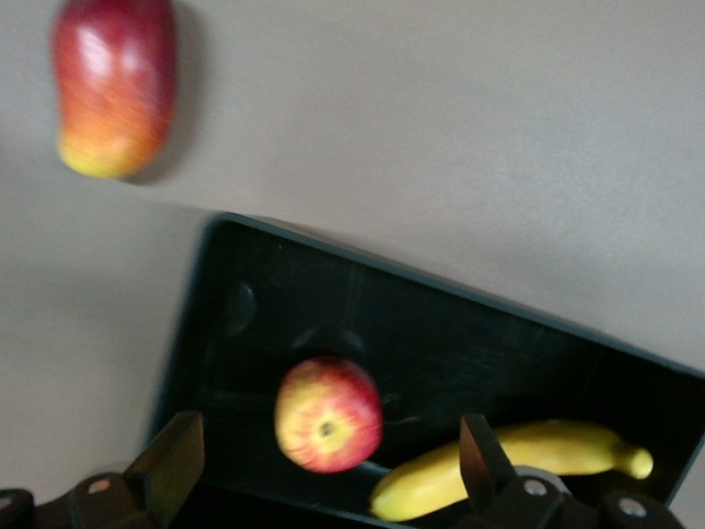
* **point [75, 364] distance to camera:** 33.0 cm
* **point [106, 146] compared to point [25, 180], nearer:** point [106, 146]
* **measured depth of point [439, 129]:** 31.3 cm
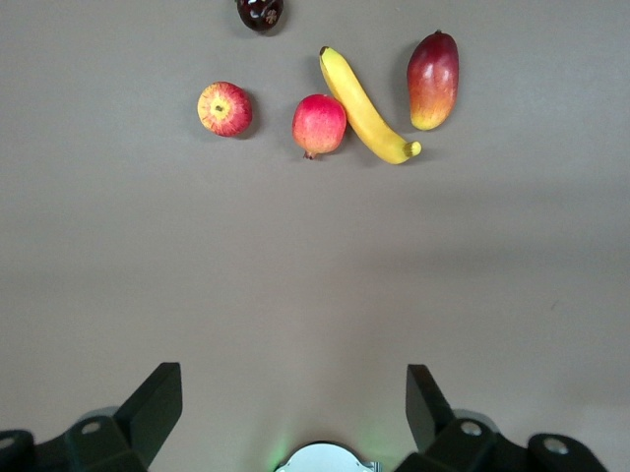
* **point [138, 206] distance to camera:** 60.8 cm
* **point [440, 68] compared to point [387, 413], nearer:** point [440, 68]
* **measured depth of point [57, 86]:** 57.0 cm
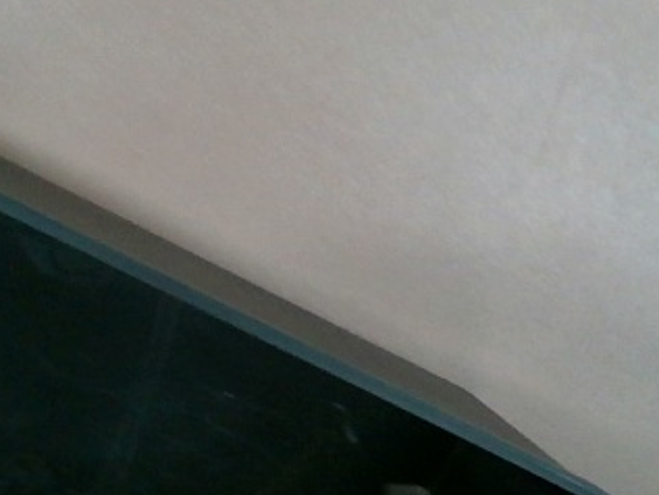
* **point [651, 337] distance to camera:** 33.6 cm
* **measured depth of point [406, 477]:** 33.0 cm
